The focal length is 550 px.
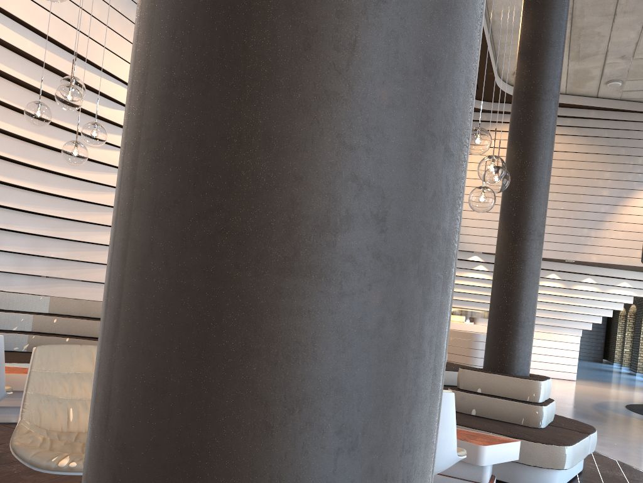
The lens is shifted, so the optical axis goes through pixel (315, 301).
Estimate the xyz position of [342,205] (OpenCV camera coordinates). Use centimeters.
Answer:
(2, -8, 45)

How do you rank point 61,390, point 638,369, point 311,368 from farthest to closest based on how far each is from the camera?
point 638,369 > point 61,390 > point 311,368

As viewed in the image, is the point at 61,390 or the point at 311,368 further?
the point at 61,390

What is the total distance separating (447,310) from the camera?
0.55 metres

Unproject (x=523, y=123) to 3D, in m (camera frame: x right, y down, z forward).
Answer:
(1.72, -1.47, 4.58)

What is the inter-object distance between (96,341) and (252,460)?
5.09 metres

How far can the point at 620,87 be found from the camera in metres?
11.1

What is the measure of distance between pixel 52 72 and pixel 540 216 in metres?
4.11

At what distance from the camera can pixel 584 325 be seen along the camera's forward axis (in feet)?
44.0

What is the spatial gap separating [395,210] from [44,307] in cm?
533

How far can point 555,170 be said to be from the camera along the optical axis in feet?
39.6

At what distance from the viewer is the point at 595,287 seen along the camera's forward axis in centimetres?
1295

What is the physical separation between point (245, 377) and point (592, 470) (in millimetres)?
4950

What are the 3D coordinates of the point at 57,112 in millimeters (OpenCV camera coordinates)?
(-2124, -1558, 4565)

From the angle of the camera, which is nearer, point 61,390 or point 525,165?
point 61,390

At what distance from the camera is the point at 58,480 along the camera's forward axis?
298cm

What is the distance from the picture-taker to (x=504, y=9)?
8.87 metres

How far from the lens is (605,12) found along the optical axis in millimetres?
8629

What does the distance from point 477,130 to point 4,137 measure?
11.7 feet

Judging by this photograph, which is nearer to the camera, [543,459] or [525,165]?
[543,459]

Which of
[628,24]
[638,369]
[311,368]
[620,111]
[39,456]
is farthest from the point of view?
[638,369]

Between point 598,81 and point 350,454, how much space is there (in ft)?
41.7

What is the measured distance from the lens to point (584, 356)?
27.1m
